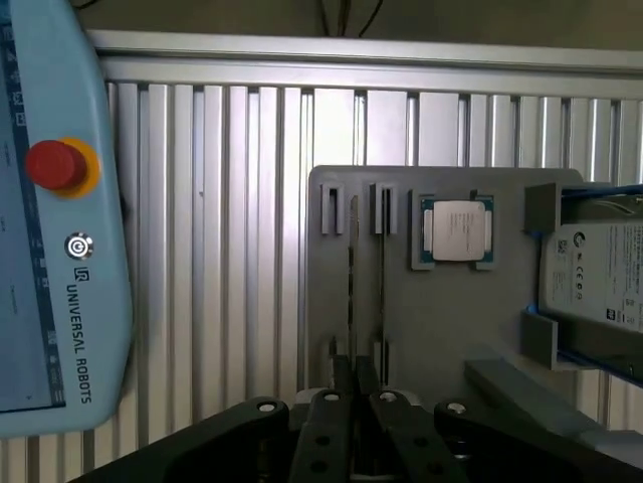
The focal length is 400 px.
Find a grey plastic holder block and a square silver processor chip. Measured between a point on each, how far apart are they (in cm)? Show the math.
Grey plastic holder block: at (452, 309), depth ≈ 29.4 cm
Square silver processor chip: at (458, 236), depth ≈ 27.9 cm
Offset across the image ≈ 5.4 cm
Depth offset = 29.4 - 27.9 = 1.5 cm
Distance = √(offset across the image² + depth offset²) = √(5.4² + 1.5²) = 5.6 cm
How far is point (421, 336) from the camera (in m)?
0.293
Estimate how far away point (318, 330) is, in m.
0.291
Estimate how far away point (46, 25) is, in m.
0.240
